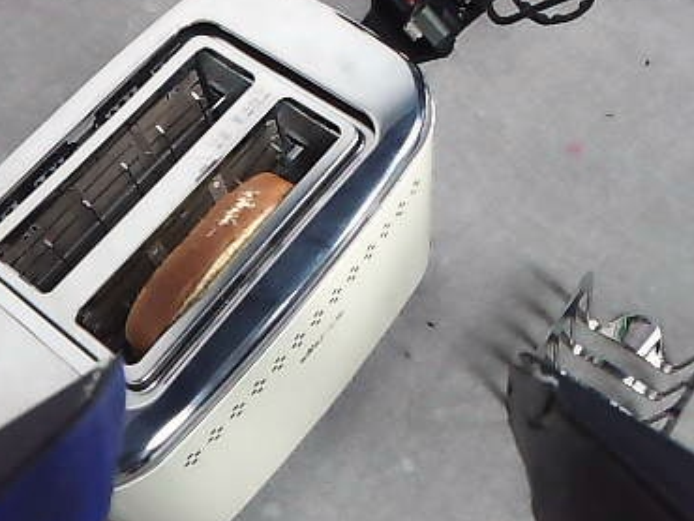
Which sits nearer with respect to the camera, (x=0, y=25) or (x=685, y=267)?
(x=685, y=267)

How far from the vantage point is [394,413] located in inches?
20.16

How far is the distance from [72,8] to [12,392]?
0.416 m

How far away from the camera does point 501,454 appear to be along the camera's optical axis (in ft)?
1.631

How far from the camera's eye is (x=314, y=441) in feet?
1.669

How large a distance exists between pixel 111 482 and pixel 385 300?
35.4cm

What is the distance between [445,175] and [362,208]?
8.75 inches

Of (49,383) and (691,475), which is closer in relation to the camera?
(691,475)

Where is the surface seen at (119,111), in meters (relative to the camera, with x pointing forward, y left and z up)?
(0.400, 0.109, 0.071)

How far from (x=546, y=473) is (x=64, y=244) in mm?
329

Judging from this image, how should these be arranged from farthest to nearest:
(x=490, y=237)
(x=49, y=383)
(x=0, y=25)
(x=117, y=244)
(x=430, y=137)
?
1. (x=0, y=25)
2. (x=490, y=237)
3. (x=430, y=137)
4. (x=117, y=244)
5. (x=49, y=383)

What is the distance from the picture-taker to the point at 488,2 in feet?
1.523

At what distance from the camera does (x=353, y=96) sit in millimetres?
389

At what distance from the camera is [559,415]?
0.111 m

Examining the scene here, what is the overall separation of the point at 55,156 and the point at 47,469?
12.48 inches

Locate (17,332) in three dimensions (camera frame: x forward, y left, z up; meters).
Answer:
(0.352, 0.137, -0.030)

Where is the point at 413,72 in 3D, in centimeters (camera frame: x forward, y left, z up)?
(39.3, -3.1, 8.8)

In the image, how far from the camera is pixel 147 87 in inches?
15.92

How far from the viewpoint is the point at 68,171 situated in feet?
1.272

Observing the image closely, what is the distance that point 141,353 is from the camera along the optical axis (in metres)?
0.347

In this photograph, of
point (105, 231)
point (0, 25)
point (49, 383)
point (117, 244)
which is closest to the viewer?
point (49, 383)

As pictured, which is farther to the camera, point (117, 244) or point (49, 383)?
point (117, 244)

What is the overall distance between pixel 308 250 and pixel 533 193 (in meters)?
0.254
